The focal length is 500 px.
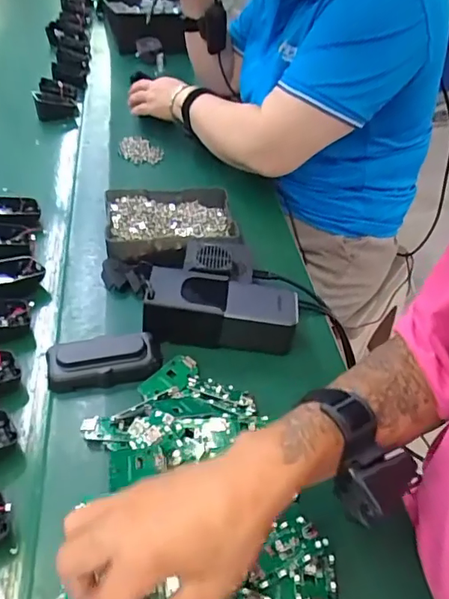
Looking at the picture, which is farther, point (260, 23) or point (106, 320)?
point (260, 23)

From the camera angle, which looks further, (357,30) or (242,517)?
(357,30)

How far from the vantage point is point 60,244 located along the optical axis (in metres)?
0.655

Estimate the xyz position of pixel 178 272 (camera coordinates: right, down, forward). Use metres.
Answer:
(-0.048, -0.028, 0.521)

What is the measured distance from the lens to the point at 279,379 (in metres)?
0.501

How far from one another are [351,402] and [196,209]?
1.266 feet

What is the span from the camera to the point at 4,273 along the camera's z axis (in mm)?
567

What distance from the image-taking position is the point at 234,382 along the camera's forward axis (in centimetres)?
49.1

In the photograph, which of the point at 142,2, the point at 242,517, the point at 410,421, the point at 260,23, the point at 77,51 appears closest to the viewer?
the point at 242,517

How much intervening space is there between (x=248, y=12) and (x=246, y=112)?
0.269 metres

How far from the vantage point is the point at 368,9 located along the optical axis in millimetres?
640

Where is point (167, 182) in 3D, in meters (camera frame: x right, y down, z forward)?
(-0.093, -0.189, 0.810)

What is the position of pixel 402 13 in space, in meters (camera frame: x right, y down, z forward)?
(0.222, -0.355, 0.631)

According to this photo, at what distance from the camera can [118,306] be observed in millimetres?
563

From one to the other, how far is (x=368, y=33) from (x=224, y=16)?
1.066 feet

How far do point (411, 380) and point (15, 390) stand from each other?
1.154 ft

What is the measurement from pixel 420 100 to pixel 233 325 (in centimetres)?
45.9

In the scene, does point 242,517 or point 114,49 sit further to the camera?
point 114,49

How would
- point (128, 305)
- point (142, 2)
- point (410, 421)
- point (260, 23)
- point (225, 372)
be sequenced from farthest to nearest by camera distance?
point (142, 2) > point (260, 23) > point (128, 305) > point (225, 372) > point (410, 421)

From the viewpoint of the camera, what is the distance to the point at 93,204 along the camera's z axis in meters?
0.696

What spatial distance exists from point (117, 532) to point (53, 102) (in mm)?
831

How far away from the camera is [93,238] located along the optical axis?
65.5 centimetres

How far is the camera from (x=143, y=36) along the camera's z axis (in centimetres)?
111.5
